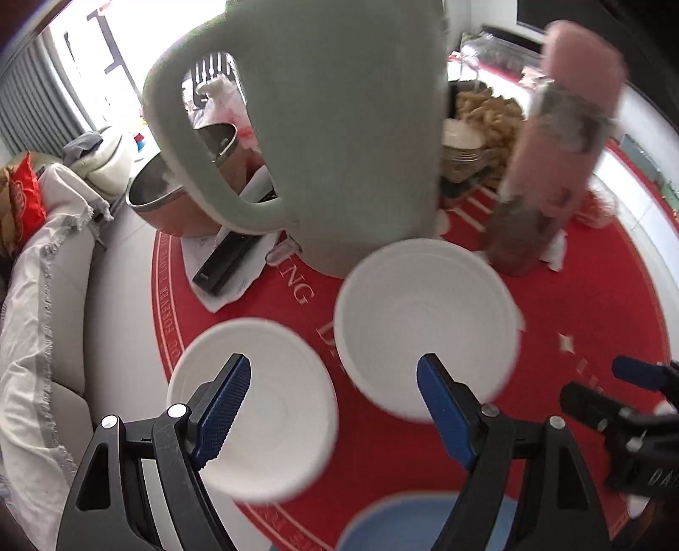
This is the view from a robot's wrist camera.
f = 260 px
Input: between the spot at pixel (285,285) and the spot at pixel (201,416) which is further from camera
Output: The spot at pixel (285,285).
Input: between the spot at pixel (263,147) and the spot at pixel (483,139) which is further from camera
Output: The spot at pixel (483,139).
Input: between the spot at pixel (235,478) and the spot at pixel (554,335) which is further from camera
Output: The spot at pixel (554,335).
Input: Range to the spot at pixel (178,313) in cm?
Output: 24.6 cm.
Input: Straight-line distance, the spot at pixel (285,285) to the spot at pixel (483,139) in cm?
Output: 26.0 cm.
